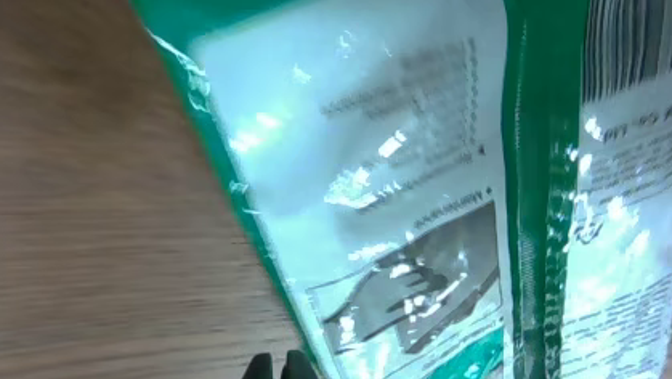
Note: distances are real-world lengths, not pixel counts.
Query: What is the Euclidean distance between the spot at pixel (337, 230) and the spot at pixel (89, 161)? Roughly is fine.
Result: 6 cm.
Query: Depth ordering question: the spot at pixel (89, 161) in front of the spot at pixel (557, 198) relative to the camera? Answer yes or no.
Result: Yes.
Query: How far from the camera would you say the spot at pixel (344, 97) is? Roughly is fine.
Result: 11 cm.
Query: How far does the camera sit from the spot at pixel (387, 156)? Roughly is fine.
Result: 12 cm.
